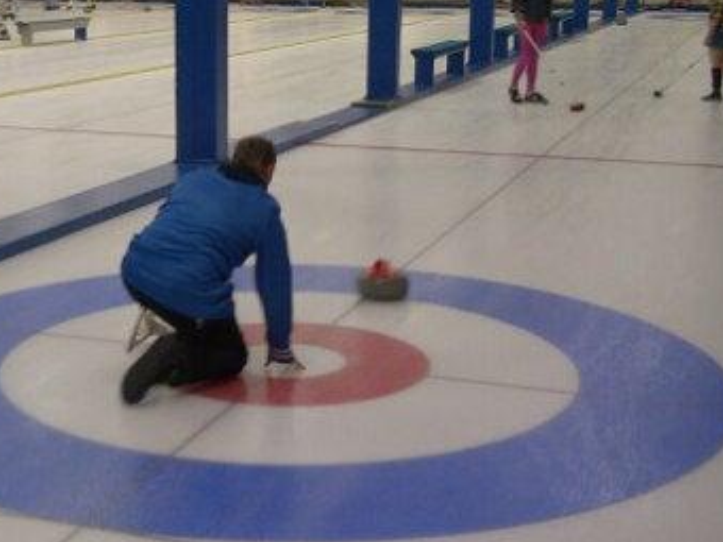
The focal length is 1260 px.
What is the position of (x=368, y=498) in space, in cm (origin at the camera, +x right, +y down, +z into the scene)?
(2, 73, 413)

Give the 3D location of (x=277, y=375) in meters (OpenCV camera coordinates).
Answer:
(-0.34, 0.42, 5.20)

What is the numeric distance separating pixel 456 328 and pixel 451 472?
173 centimetres

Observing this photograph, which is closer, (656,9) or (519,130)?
(519,130)

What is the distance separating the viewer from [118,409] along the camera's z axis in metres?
4.86

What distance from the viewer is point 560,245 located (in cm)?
780

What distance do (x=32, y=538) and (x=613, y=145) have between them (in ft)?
29.2

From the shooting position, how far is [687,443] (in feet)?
15.5

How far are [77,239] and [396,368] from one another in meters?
3.05

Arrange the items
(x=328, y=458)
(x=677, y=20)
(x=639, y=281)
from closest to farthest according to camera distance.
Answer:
(x=328, y=458)
(x=639, y=281)
(x=677, y=20)

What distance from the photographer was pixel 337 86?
16.9m

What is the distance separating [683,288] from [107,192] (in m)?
4.03

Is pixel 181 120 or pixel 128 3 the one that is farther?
pixel 128 3

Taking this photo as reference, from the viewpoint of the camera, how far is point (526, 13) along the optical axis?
14.3 meters

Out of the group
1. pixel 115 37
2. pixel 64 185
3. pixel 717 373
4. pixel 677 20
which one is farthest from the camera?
pixel 677 20

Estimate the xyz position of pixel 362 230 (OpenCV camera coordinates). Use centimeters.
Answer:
(1, -26, 808)

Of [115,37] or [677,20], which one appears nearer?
[115,37]

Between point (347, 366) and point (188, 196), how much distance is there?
3.42ft

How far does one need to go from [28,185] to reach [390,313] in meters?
4.09

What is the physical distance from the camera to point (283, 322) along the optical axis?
5074 mm

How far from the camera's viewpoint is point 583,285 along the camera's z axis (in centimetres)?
687

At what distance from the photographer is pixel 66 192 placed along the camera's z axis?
359 inches

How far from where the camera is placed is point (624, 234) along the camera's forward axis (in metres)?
8.13
